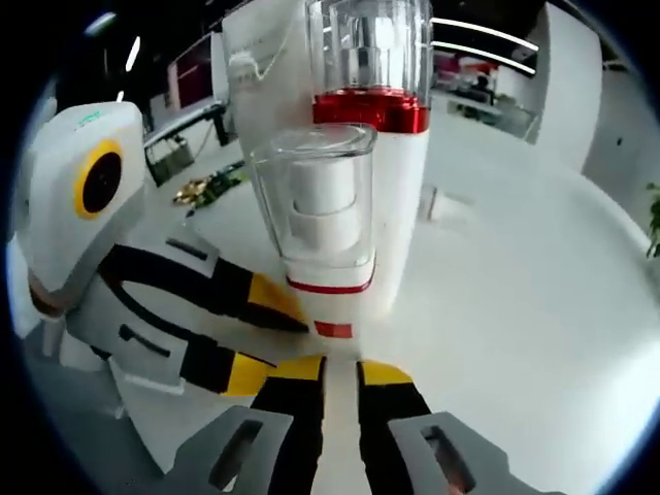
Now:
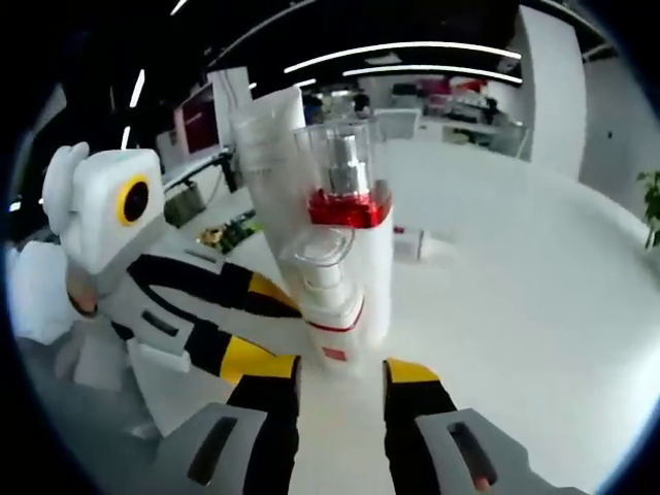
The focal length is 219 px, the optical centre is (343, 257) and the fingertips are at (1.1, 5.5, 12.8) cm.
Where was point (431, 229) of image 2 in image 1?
[444, 189]
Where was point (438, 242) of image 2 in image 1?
[451, 202]
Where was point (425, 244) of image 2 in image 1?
[437, 202]
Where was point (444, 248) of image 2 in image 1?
[457, 210]
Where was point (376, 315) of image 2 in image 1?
[390, 274]
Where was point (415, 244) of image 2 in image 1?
[427, 200]
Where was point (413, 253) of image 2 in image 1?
[424, 209]
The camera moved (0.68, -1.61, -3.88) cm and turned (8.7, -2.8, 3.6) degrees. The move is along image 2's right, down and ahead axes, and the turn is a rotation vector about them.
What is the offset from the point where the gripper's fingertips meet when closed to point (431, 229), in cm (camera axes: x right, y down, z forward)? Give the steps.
Same point in image 1: (444, 189)
Lens distortion: too large to triangulate
Depth: about 29.4 cm
Right of the camera: about 12.6 cm
Down from the camera: about -4.1 cm
From the fingertips = (right, down, depth) - fingertips = (12.6, -4.1, 29.4) - (1.1, 5.5, 12.8) = (11.5, -9.6, 16.6) cm
If I closed now, would that point be between the fingertips? no
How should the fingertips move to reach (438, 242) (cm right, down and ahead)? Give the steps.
Same point in image 1: (451, 202)
Lens distortion: too large to triangulate
Depth: about 24.0 cm
Right of the camera: about 11.2 cm
Down from the camera: about -1.8 cm
From the fingertips = (right, down, depth) - fingertips = (11.2, -1.8, 24.0) - (1.1, 5.5, 12.8) = (10.1, -7.3, 11.2) cm
If I closed now, would that point be between the fingertips? no
